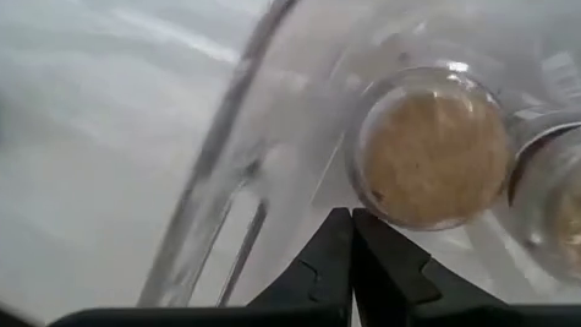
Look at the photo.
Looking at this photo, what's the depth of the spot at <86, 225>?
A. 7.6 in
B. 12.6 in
A
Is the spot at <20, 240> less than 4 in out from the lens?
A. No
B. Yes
A
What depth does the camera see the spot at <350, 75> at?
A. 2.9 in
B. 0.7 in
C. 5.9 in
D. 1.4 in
C
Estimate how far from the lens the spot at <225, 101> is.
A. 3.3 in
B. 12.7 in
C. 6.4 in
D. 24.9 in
C
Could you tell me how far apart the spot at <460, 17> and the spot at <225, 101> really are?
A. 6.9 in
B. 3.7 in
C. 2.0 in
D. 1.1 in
B
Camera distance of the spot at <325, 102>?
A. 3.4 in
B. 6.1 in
B
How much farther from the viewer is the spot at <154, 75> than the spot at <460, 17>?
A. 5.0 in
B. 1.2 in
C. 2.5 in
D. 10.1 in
B
